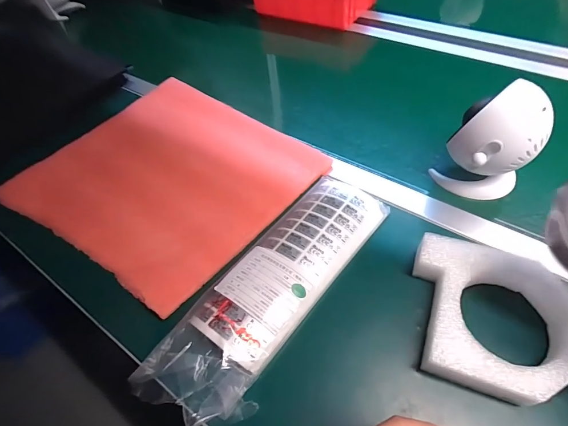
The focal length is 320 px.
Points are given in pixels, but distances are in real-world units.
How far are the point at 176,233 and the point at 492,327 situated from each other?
15.09 inches

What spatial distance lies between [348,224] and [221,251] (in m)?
0.168

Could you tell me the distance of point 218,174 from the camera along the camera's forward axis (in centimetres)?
49.2

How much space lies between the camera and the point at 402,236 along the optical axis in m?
0.405

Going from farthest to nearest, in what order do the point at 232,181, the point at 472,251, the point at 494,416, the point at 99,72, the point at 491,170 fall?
the point at 99,72, the point at 232,181, the point at 491,170, the point at 472,251, the point at 494,416

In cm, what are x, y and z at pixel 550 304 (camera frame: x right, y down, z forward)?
(27.2, 9.4, 30.1)

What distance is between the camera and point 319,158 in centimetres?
51.1

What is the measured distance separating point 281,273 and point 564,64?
713 mm

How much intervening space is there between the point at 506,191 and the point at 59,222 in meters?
0.632

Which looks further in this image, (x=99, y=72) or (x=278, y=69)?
(x=278, y=69)

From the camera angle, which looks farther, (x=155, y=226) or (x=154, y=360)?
(x=155, y=226)

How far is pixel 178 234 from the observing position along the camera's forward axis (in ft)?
1.378

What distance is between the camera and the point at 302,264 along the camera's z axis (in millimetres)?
368

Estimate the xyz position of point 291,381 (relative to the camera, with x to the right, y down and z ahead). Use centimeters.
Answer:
(0.8, 18.1, 32.4)

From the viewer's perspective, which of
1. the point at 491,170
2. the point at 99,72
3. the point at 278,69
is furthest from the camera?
the point at 278,69

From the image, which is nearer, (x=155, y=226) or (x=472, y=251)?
(x=472, y=251)

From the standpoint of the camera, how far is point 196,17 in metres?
0.983

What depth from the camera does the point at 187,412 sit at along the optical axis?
28.8cm

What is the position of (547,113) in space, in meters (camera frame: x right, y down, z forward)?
(0.303, -0.113, 0.357)

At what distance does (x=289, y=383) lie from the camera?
32.4 centimetres

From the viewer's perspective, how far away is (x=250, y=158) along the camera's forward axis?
522 millimetres

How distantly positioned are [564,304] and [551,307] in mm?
11

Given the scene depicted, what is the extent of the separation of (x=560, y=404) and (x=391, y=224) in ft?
0.821
